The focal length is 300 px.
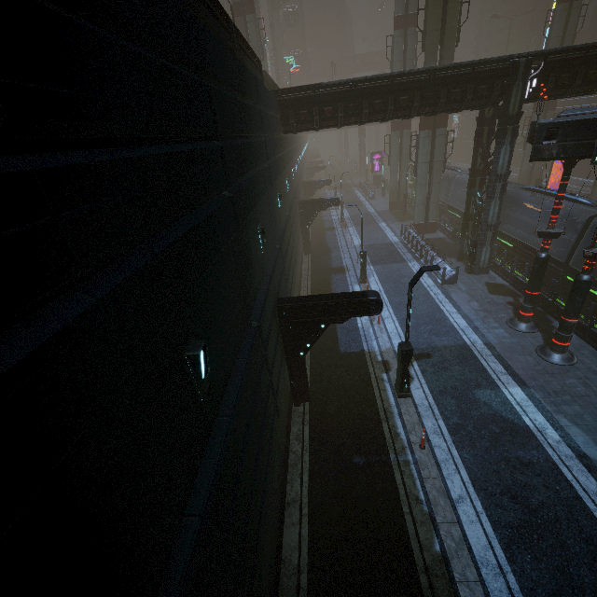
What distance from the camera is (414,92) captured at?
16.0 metres

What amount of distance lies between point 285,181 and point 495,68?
12182 mm

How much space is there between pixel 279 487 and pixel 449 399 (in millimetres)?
7391

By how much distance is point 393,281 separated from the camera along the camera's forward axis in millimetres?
21547

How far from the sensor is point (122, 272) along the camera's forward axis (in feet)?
8.62

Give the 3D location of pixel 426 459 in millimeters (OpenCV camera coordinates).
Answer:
(4283, 5374, 9969)

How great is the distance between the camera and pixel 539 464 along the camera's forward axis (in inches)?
372

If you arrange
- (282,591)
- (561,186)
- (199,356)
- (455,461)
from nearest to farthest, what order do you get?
1. (199,356)
2. (282,591)
3. (455,461)
4. (561,186)

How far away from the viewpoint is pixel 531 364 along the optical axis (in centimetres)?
1312

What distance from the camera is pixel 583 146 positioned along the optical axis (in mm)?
11148

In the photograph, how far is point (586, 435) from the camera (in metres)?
10.1

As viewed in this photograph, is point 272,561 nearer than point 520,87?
Yes

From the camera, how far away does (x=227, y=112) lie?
6.22 meters

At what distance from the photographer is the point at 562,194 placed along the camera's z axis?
12.3 m

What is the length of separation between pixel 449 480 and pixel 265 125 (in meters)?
13.7

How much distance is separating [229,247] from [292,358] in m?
6.13

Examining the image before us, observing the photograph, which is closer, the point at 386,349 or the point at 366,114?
the point at 386,349

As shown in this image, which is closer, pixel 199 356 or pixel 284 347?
pixel 199 356

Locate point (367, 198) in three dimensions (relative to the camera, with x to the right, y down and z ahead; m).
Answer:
(10.94, -16.00, 47.62)

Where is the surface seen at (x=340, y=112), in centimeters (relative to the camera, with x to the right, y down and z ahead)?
(229, -1006, 1614)

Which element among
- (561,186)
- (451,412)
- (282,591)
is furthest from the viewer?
(561,186)

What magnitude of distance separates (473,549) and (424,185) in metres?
26.7

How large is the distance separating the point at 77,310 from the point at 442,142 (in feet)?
99.7
